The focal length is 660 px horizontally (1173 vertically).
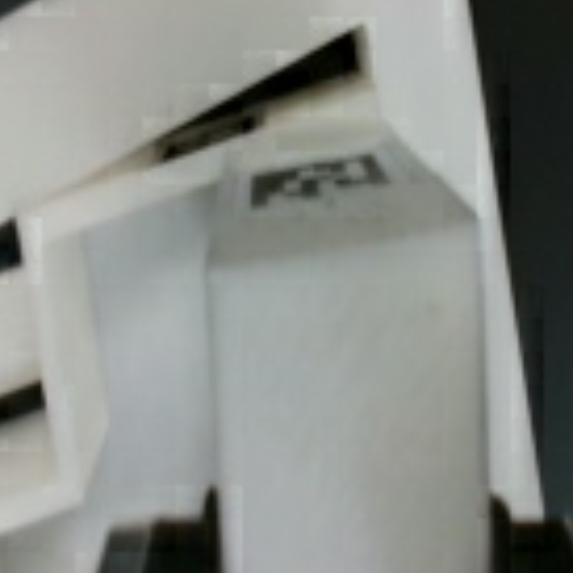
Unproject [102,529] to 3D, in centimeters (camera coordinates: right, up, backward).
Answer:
(-4.6, -3.4, -17.1)

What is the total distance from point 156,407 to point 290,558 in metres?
0.10

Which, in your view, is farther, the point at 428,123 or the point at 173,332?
the point at 173,332

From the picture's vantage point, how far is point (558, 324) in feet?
0.54

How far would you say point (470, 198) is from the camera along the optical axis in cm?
13.0

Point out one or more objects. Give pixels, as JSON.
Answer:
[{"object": "tag", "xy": [324, 177]}]

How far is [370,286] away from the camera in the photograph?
0.07m

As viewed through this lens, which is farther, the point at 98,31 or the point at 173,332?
the point at 173,332

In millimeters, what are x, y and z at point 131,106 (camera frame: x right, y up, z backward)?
(-30, 20, -128)

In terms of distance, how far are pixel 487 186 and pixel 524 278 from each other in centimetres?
3.8

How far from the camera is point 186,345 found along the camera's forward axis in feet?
0.54

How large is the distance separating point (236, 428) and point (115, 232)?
9.5cm

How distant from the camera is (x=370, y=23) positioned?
0.411 ft

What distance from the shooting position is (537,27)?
0.497 feet

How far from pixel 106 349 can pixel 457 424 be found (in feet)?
0.36

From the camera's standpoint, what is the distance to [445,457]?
72 millimetres

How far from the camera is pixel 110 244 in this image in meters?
0.16

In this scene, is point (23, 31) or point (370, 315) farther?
point (23, 31)
